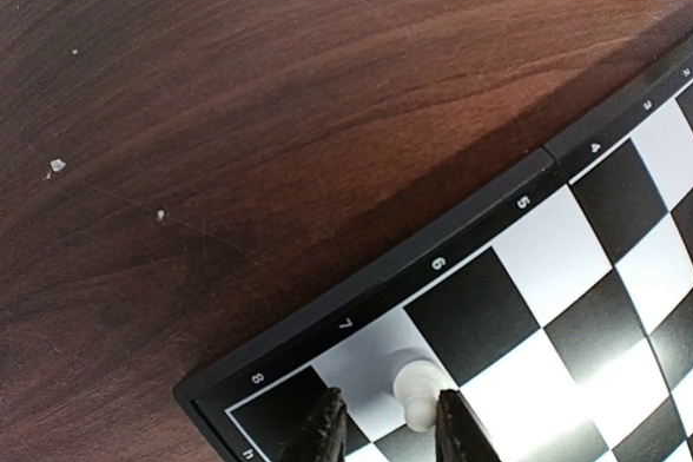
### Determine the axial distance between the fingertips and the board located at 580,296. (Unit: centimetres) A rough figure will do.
Approximately 3 centimetres

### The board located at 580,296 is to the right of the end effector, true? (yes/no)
Yes

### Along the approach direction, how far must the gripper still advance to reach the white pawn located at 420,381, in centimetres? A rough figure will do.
Approximately 1 centimetre

